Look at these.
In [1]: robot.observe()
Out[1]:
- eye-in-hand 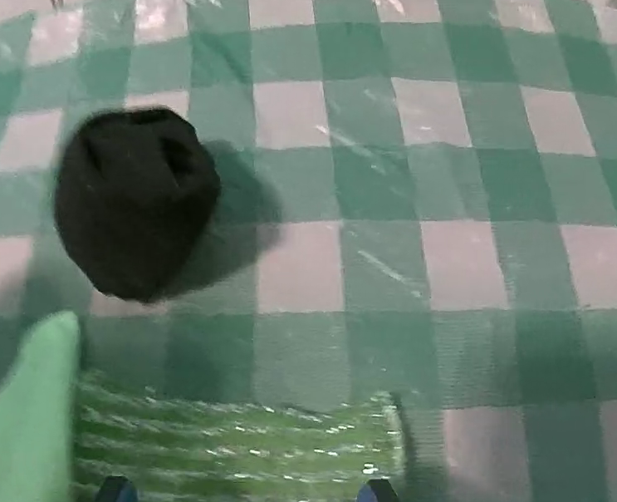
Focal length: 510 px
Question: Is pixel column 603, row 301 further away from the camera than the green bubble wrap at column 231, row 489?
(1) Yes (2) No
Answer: (1) Yes

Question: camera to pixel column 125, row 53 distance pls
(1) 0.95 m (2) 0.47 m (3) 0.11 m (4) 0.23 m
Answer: (4) 0.23 m

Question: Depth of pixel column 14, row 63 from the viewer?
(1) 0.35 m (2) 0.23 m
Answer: (2) 0.23 m

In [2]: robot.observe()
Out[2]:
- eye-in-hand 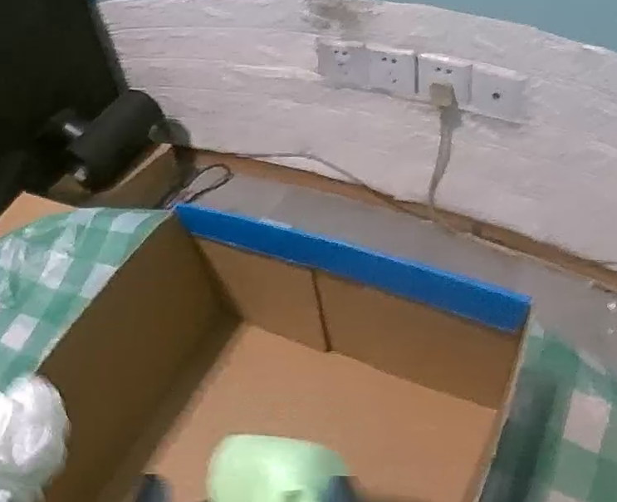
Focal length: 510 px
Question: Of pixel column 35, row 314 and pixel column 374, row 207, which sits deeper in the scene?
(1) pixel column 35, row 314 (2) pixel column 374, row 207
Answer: (2) pixel column 374, row 207

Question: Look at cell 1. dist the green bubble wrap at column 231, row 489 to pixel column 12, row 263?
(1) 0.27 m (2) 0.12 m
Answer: (2) 0.12 m

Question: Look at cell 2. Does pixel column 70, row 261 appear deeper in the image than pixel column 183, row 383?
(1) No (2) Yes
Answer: (2) Yes

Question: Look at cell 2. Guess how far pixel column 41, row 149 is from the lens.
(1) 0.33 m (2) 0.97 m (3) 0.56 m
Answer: (2) 0.97 m

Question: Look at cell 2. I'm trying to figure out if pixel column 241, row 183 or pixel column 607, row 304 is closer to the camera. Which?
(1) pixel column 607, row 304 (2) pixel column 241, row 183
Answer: (1) pixel column 607, row 304

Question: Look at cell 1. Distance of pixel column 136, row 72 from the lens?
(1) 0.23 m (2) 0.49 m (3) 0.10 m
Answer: (1) 0.23 m

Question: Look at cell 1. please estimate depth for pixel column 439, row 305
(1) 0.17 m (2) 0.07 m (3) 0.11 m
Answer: (1) 0.17 m

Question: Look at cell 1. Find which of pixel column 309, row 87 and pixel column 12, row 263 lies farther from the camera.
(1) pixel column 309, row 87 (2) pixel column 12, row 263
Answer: (1) pixel column 309, row 87

